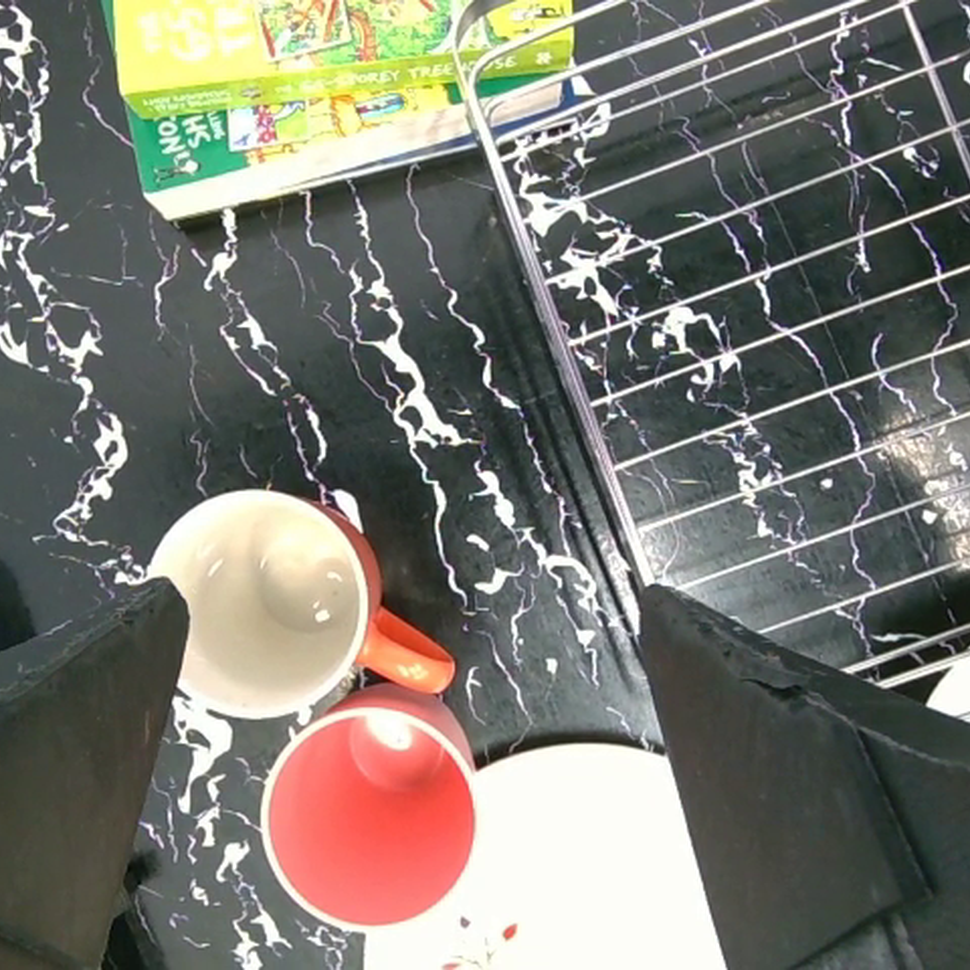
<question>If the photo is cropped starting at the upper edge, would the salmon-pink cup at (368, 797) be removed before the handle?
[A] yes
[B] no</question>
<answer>[B] no</answer>
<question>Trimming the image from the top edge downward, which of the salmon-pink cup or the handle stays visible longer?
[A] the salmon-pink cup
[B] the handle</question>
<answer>[A] the salmon-pink cup</answer>
